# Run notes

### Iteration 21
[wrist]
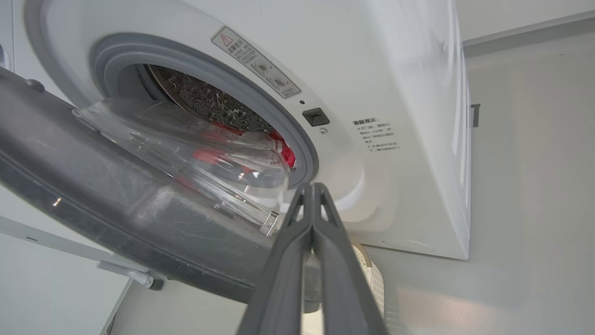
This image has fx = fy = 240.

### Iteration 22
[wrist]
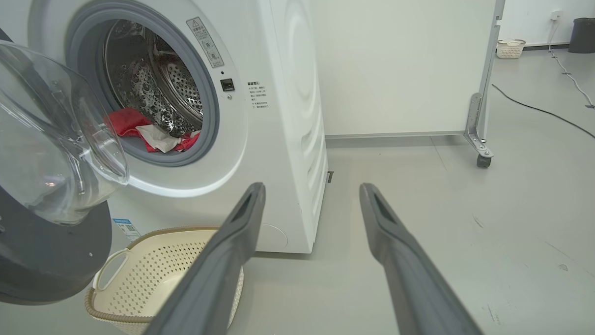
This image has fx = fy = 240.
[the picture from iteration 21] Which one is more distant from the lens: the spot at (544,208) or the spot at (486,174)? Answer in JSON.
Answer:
{"result": "spot at (486,174)"}
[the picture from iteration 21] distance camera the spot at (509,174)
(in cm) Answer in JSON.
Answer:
{"result_cm": 47.9}
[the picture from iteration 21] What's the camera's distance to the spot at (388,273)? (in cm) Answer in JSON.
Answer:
{"result_cm": 50.2}
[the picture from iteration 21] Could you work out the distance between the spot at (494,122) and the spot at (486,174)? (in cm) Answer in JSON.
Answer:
{"result_cm": 15.1}
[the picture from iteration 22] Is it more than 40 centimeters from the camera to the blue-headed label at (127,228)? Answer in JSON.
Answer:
{"result": true}
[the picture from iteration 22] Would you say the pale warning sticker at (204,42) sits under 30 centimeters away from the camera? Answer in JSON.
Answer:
{"result": false}
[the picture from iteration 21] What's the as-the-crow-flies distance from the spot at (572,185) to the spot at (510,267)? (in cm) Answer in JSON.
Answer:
{"result_cm": 19.2}
